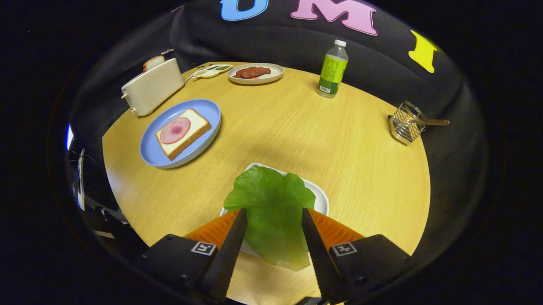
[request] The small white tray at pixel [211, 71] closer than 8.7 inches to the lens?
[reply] No
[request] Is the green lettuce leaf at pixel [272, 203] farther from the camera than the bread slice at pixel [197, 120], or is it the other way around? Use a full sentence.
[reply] Between the green lettuce leaf at pixel [272, 203] and the bread slice at pixel [197, 120], the object deeper in the scene is the bread slice.
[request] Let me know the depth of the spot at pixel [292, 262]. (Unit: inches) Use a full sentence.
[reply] The distance between the lens and the spot at pixel [292, 262] is 4.5 inches.
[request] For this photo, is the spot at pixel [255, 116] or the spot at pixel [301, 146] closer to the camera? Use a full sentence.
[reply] The nearer to the camera, of the spot at pixel [255, 116] and the spot at pixel [301, 146], is the spot at pixel [301, 146].
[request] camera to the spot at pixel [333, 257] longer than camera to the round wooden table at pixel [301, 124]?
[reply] No
